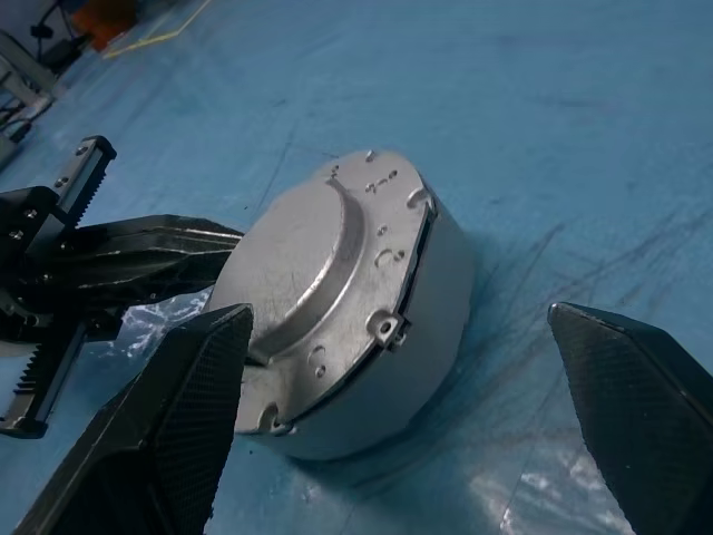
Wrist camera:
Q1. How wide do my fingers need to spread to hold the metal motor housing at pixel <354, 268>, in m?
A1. I'd estimate 0.080 m.

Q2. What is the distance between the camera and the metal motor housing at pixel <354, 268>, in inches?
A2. Roughly 4.4 in from the viewpoint.

